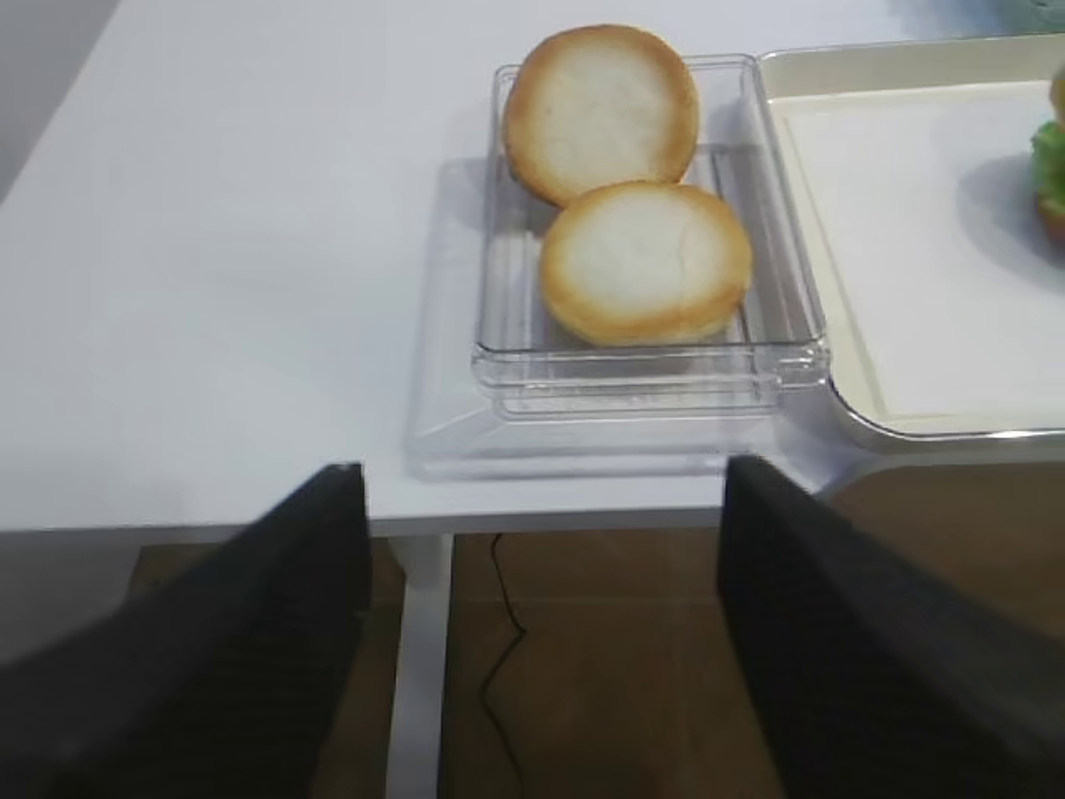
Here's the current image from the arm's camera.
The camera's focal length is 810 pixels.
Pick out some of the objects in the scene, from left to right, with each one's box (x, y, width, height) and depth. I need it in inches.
- bread bun: [503, 25, 196, 181]; 15.8 in
- bread bun: [541, 181, 211, 165]; 14.0 in
- white tray: [760, 35, 305, 411]; 14.9 in

